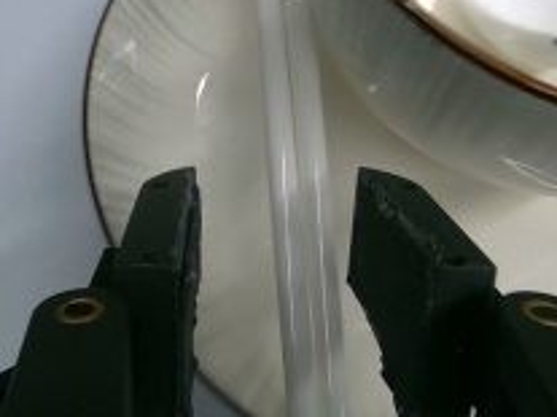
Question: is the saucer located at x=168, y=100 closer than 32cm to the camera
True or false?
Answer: true

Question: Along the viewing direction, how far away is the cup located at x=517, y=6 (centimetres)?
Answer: 14.8cm or so.

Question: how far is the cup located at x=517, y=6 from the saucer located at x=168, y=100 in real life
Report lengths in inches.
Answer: ~3.6in

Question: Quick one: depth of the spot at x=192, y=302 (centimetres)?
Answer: I'd say 8.0cm.

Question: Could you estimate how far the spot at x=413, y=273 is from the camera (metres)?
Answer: 0.077m.

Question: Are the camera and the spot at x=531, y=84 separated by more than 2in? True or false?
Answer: true

